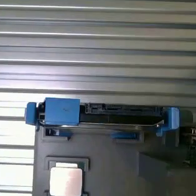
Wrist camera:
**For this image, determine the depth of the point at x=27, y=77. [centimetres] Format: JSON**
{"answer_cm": 34.3}

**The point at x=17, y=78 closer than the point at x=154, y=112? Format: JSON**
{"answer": false}

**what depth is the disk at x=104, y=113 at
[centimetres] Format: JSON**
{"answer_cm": 18.8}

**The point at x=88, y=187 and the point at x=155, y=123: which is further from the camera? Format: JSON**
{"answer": "point at x=88, y=187"}

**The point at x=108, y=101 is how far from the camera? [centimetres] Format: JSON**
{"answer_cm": 34.6}

